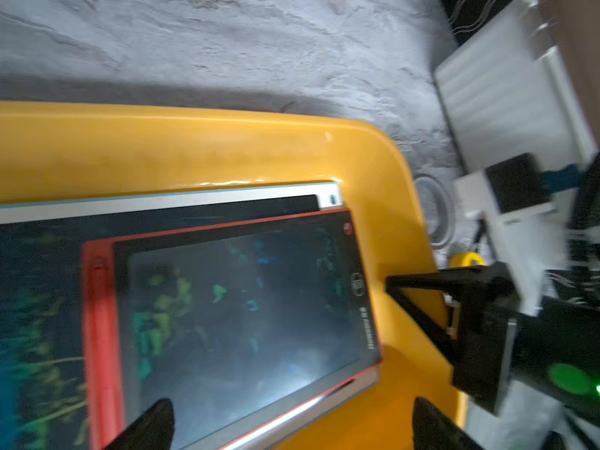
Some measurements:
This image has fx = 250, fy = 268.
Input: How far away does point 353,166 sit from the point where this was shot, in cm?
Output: 25.8 cm
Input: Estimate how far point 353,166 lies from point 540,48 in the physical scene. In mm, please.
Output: 288 mm
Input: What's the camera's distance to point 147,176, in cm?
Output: 17.9 cm
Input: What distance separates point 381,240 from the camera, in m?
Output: 0.271 m
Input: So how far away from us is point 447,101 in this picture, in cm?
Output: 40.8 cm
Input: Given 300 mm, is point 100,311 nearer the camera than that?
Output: yep
